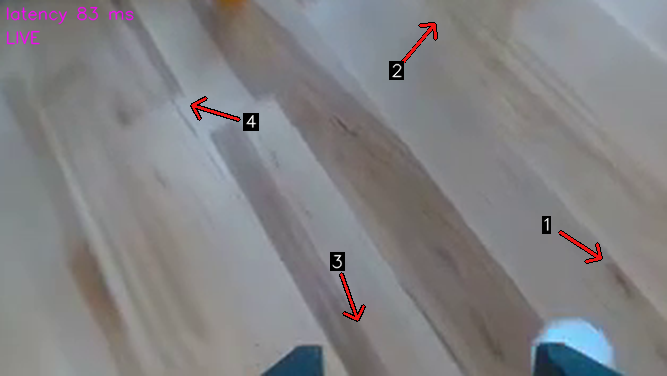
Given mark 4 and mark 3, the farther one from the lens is mark 4.
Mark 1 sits 31.3 centimeters from the camera.
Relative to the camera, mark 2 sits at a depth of 41.2 centimeters.
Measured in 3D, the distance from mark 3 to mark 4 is 17.9 centimeters.
